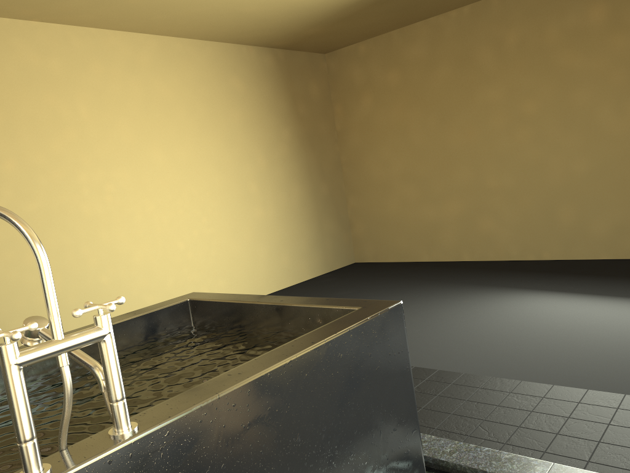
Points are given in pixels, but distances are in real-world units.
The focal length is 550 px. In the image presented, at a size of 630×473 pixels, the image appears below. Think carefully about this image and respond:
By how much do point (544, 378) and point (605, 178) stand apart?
2.99 m

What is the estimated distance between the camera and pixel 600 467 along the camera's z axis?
1.94 metres

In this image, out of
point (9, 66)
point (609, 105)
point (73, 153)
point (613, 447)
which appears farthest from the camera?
point (609, 105)

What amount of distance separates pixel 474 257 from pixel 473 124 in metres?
1.43

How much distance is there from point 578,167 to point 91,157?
4362 millimetres

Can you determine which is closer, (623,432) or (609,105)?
(623,432)

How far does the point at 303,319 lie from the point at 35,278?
3046 millimetres

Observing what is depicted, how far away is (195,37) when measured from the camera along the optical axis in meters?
5.26

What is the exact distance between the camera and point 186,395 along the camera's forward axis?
1160mm

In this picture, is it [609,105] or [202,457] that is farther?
[609,105]

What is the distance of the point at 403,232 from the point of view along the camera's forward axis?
21.4 feet

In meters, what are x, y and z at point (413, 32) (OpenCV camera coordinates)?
(1.09, -2.15, 6.00)

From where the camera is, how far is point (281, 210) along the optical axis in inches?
240

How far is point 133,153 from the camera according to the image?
4.75 metres

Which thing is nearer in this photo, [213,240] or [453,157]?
[213,240]

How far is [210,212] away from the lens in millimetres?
5341

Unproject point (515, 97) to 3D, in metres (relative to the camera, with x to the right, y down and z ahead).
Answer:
(1.99, -1.29, 5.40)

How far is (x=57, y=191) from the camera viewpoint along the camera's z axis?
4242mm

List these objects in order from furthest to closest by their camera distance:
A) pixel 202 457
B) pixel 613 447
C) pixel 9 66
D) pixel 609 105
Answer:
pixel 609 105, pixel 9 66, pixel 613 447, pixel 202 457

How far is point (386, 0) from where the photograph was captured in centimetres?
501

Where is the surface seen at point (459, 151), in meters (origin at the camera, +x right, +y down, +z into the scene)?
(1.56, -0.83, 5.89)

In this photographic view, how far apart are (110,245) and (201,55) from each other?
2.10 m

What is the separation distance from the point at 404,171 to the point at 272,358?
17.3 feet
